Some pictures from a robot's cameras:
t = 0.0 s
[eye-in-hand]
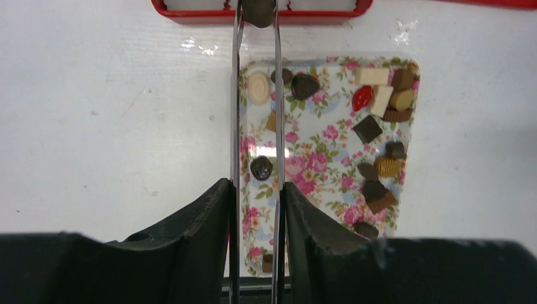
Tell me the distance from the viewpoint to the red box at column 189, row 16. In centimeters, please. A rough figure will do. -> 25
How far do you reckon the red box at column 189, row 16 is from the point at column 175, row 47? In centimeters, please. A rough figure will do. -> 7
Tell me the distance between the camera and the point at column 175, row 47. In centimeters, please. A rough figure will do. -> 30
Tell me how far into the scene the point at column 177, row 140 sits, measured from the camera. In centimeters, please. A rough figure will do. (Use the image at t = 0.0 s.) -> 34
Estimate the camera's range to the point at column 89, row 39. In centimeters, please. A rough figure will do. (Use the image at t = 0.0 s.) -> 30
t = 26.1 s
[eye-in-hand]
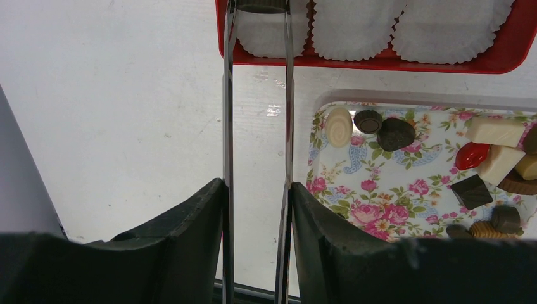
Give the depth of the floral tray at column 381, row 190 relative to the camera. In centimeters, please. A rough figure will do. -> 29
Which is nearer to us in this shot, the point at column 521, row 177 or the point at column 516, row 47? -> point at column 516, row 47
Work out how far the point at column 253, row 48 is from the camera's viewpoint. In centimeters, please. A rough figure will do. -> 25
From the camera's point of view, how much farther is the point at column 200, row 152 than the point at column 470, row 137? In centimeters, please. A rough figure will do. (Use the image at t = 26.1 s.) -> 9
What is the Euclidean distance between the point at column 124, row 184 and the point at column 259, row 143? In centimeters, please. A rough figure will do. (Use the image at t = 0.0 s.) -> 18
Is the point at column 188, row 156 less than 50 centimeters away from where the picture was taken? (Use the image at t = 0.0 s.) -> yes
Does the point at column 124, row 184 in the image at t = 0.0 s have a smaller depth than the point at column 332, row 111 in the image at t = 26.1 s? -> no
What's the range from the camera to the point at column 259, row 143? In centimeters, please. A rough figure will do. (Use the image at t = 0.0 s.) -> 34
